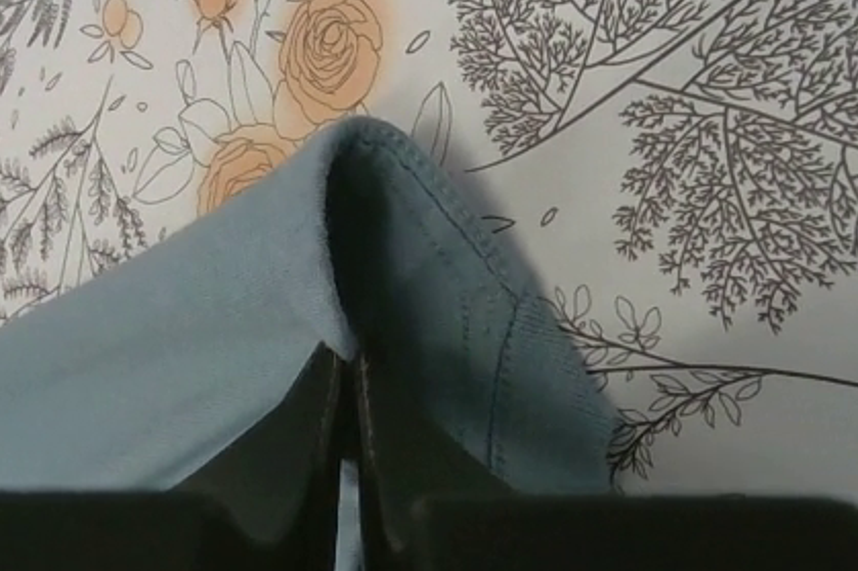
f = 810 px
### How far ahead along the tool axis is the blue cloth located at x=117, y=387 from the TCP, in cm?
2.7 cm along the approach axis.

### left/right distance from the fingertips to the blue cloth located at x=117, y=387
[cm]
About 6.2 cm to the left, I think.

